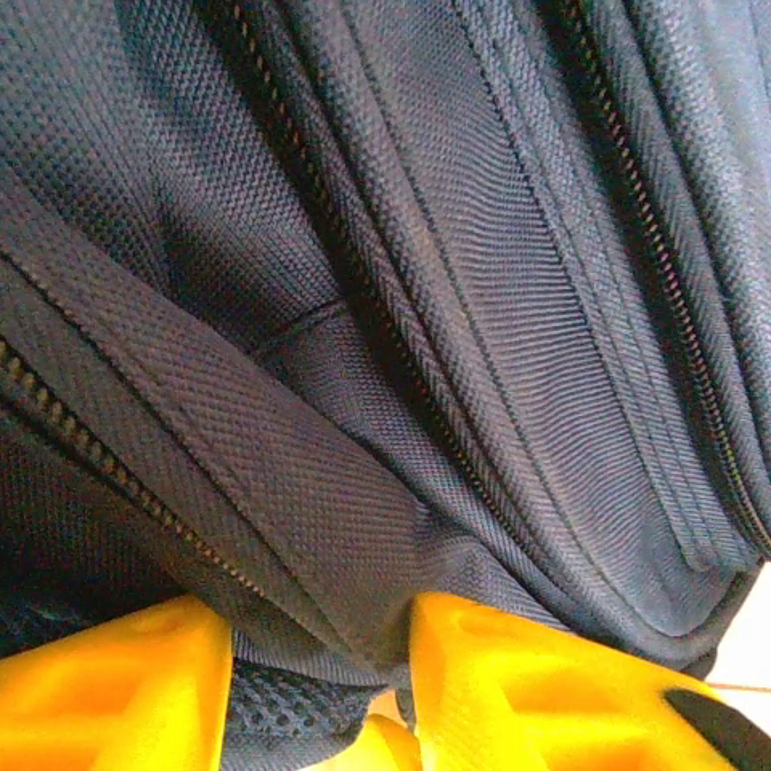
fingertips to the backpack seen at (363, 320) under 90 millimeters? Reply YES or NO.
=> YES
